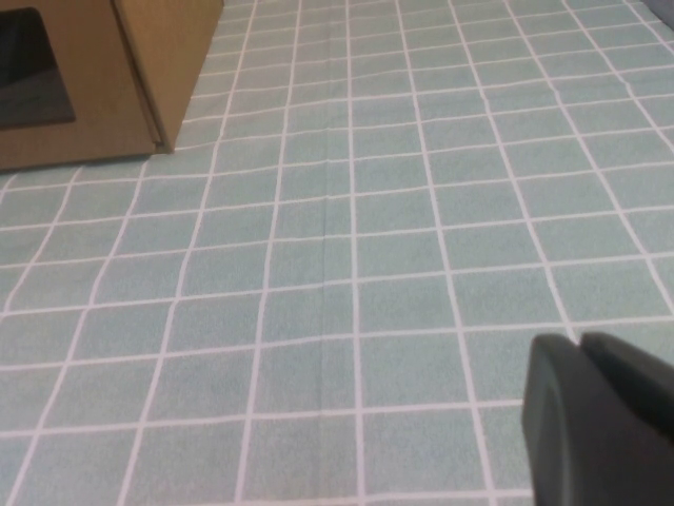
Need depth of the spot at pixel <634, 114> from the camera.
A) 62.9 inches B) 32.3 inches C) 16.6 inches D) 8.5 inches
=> C) 16.6 inches
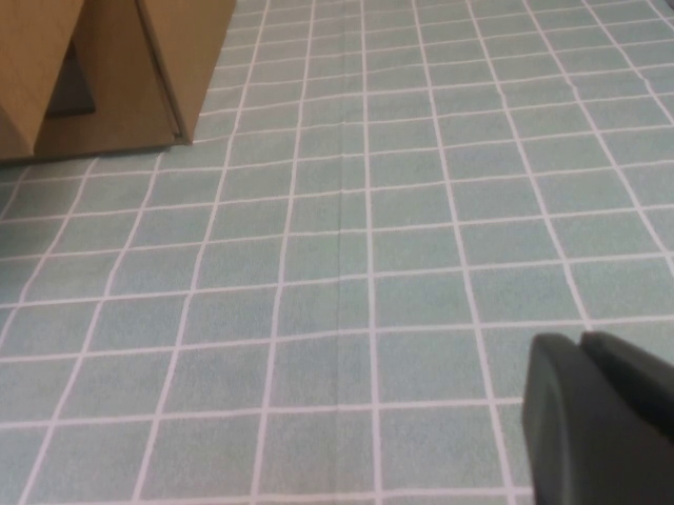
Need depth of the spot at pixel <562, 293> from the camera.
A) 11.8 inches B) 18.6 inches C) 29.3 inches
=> A) 11.8 inches
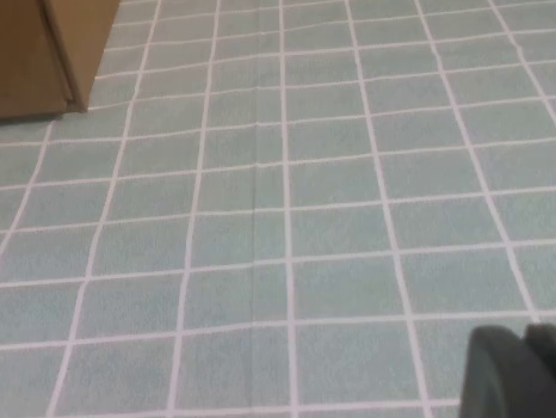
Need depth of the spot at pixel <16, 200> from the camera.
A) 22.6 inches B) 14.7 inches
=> B) 14.7 inches
